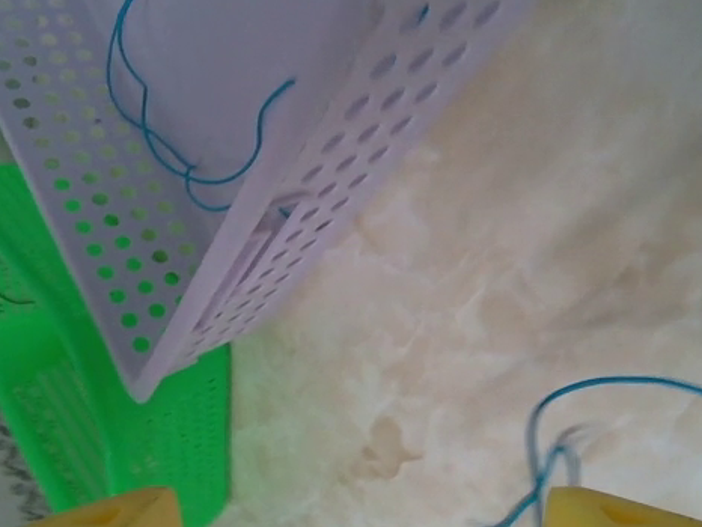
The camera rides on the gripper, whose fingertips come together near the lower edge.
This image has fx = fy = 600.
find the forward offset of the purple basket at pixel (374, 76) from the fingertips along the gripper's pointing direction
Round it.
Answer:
About 0.09 m.
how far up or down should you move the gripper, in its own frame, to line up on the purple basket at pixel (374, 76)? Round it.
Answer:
Up 0.06 m.
